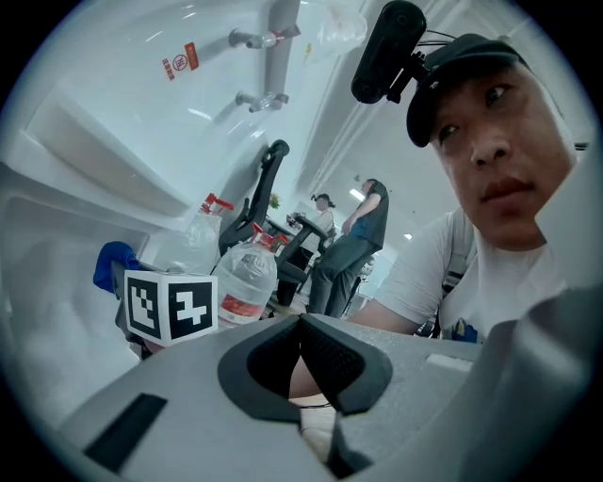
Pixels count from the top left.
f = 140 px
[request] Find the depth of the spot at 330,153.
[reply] 291cm
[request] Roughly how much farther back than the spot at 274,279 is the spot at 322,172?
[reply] 318cm
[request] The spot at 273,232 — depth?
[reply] 135cm
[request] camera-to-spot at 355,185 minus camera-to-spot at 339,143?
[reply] 162cm
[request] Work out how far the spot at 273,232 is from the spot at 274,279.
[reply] 83cm
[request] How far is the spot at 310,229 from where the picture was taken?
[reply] 84cm
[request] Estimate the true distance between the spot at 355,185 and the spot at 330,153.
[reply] 164cm
